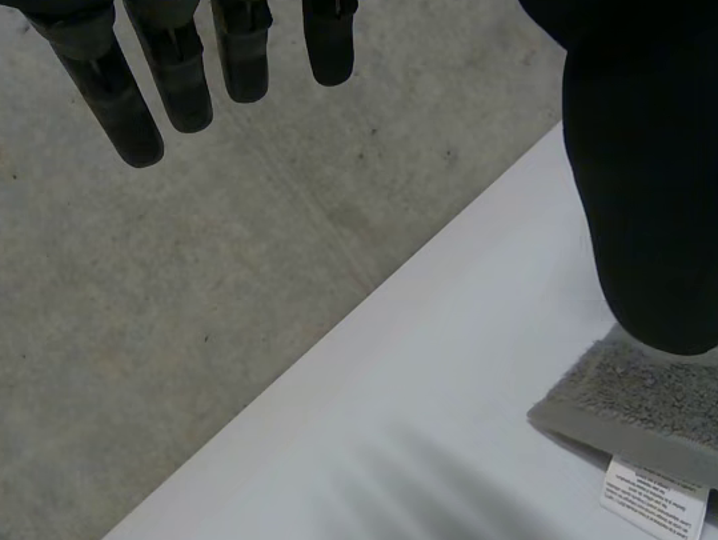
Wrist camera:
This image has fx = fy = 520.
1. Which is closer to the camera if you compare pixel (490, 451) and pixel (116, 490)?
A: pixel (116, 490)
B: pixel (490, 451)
B
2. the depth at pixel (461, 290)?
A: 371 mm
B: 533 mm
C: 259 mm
B
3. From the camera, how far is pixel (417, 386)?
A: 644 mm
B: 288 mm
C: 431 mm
C
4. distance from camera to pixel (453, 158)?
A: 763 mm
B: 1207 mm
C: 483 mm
A
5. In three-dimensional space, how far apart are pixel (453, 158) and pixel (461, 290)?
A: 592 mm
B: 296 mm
B
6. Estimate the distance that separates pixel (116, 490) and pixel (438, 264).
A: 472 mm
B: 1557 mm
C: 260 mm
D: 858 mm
A
